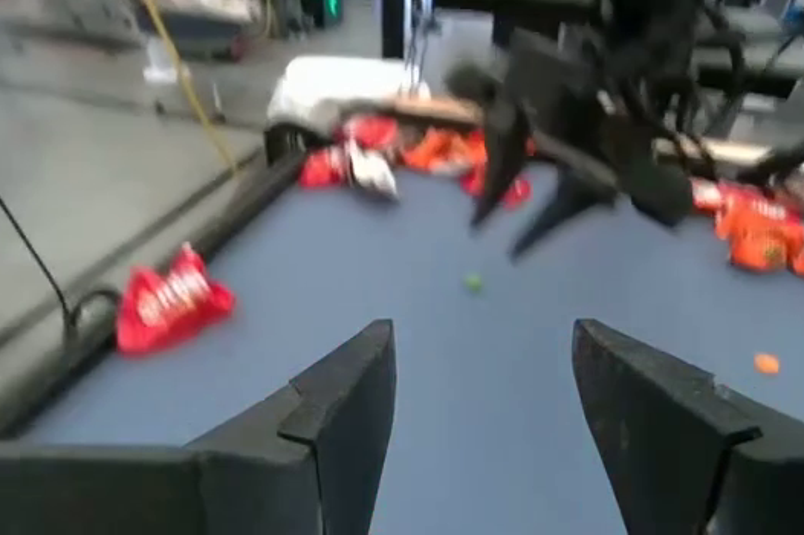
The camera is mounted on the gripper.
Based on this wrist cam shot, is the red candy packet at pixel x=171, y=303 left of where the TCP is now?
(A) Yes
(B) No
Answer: A
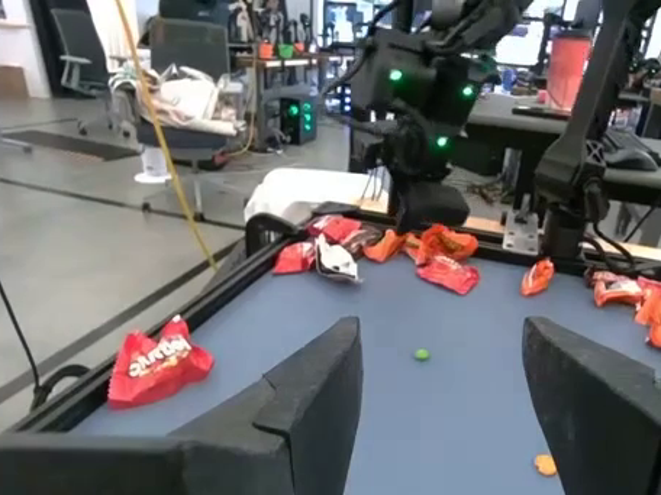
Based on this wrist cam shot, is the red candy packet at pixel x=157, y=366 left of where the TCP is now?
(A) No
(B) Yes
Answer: B
